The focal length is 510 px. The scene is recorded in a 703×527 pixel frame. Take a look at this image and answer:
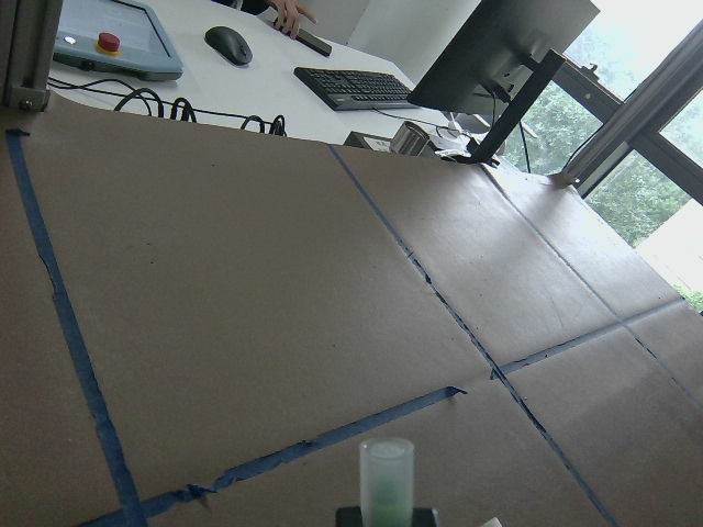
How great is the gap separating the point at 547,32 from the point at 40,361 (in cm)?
111.4

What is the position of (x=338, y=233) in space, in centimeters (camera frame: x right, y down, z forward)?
(-1.5, -3.7, 58.7)

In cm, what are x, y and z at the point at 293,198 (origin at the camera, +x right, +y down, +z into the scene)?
(-6.7, -7.8, 59.0)

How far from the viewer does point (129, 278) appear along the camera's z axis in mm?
392

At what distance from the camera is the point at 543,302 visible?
2.414 ft

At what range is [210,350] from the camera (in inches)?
15.14

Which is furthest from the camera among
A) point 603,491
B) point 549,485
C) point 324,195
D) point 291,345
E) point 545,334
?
point 545,334

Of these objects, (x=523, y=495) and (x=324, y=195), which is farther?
(x=324, y=195)

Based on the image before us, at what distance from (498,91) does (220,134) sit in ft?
2.50

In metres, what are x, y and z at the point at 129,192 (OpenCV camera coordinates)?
(-0.199, -0.065, 0.457)

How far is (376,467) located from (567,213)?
106.4 centimetres

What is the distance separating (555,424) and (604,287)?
1.462 feet

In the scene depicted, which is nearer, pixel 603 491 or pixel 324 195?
pixel 603 491

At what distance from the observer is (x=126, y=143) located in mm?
504

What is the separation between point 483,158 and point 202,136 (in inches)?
30.18

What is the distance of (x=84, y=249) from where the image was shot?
1.277 feet

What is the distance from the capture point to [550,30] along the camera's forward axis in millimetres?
1069

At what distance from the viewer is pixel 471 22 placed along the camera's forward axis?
0.88 m

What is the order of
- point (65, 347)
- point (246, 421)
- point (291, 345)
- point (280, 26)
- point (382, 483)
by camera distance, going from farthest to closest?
1. point (280, 26)
2. point (291, 345)
3. point (246, 421)
4. point (65, 347)
5. point (382, 483)

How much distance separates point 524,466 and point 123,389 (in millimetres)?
357

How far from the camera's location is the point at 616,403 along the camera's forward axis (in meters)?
0.64

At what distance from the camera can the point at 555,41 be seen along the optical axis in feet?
3.69

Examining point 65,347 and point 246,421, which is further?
point 246,421
